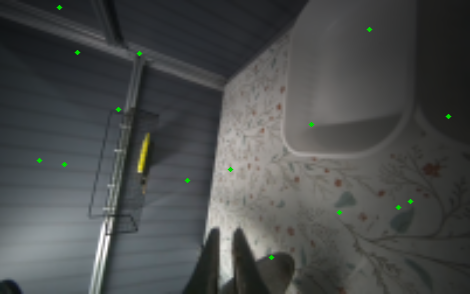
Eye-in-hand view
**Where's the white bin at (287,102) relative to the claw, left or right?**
Right.

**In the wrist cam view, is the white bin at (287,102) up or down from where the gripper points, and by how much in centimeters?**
Up 1.8 centimeters.

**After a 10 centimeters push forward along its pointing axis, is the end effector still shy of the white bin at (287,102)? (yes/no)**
Yes.

